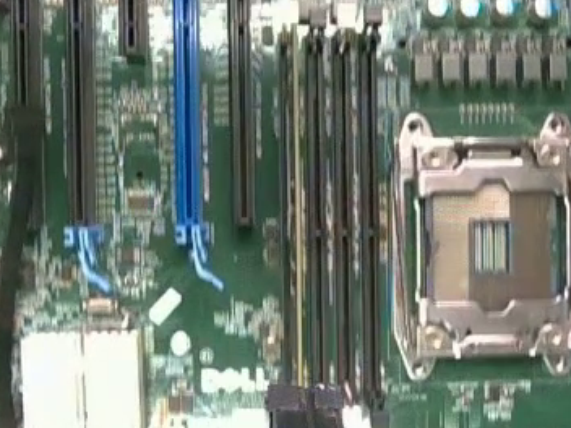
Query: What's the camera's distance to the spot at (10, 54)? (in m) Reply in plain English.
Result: The range from the camera to the spot at (10, 54) is 0.244 metres.
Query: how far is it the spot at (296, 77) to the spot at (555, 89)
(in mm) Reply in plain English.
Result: The spot at (296, 77) and the spot at (555, 89) are 103 millimetres apart.
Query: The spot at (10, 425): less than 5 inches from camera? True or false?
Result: false
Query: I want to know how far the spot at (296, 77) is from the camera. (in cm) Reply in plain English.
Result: Looking through the camera, the spot at (296, 77) is about 24.8 centimetres away.
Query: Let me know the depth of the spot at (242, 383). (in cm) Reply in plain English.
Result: Looking through the camera, the spot at (242, 383) is about 25.0 centimetres away.
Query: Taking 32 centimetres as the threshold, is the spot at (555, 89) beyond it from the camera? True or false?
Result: false
